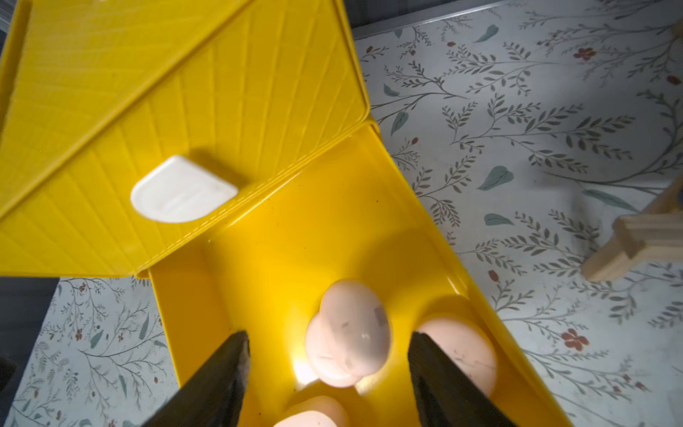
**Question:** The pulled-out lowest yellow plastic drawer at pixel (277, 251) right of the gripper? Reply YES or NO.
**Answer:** NO

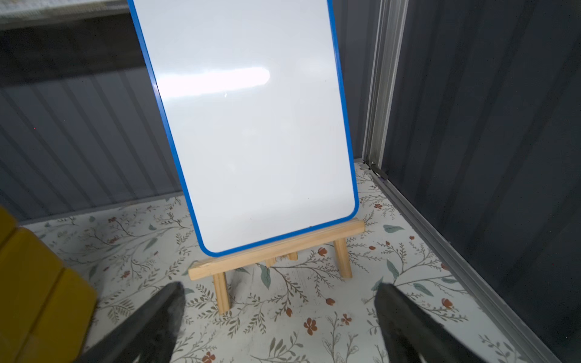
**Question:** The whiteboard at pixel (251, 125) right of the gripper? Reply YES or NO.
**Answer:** NO

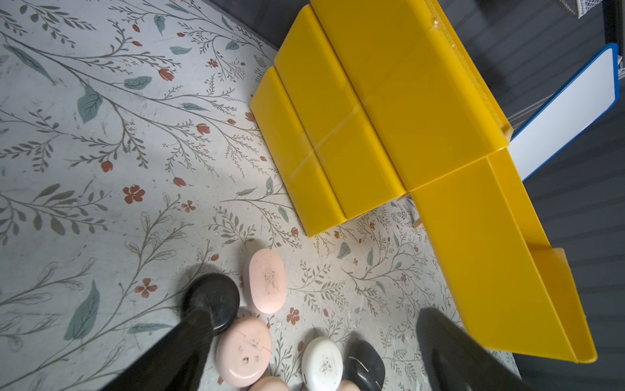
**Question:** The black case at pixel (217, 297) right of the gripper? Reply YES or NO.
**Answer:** NO

